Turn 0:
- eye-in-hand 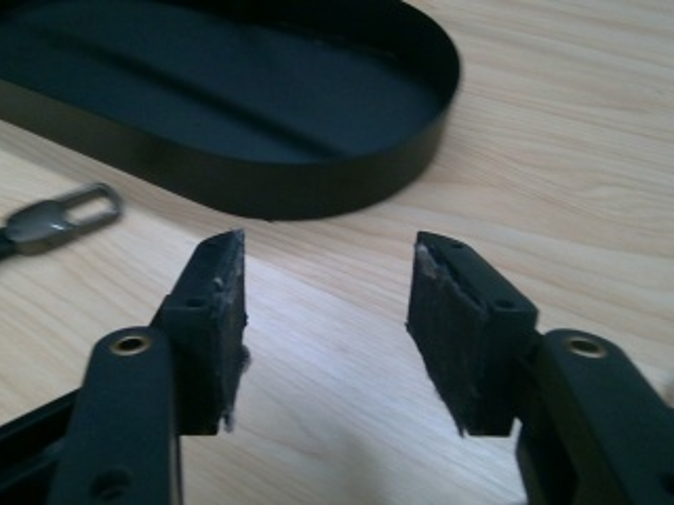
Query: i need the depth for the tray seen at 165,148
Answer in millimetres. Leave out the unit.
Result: 169
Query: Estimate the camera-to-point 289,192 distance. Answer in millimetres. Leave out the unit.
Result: 169
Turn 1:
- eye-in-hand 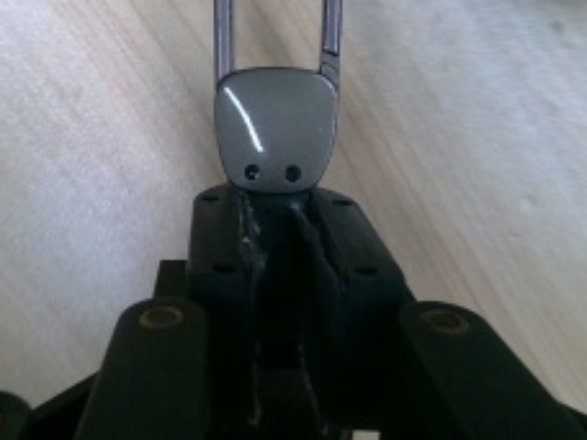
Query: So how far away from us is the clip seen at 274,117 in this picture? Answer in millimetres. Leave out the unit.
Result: 76
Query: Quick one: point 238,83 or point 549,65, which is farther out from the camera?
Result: point 549,65
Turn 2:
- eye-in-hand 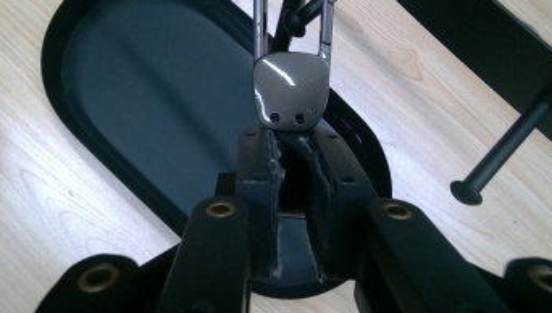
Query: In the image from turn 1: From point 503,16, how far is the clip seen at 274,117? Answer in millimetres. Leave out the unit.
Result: 72
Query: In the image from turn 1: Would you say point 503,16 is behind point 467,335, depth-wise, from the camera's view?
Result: Yes.
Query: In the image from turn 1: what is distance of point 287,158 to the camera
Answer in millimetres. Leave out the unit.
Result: 77
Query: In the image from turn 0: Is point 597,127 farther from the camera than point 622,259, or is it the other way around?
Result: point 597,127
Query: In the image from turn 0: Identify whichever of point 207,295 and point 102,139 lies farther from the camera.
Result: point 102,139
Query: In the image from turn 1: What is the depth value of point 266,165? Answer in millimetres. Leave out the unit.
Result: 77
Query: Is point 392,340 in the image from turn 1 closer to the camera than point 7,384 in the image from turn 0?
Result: Yes.
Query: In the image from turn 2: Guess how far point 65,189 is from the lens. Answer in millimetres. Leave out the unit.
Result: 265
